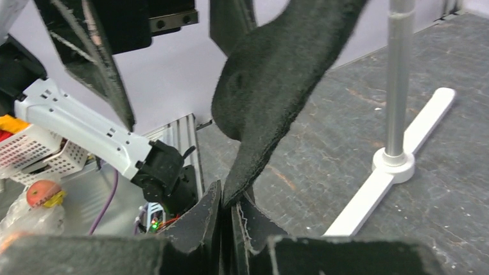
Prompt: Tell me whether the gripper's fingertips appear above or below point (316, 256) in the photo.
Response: In the photo, the gripper's fingertips are above point (316, 256).

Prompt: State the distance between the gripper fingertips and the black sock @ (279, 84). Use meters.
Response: The gap is 0.071 m.

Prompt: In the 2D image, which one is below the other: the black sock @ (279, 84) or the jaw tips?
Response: In the 2D image, the jaw tips are below the black sock @ (279, 84).

